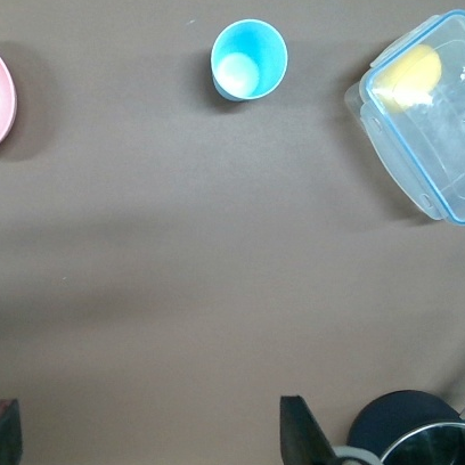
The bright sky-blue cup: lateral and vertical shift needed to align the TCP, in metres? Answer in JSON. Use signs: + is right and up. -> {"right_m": 0.092, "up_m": 0.237}
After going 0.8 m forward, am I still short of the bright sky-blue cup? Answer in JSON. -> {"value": false}
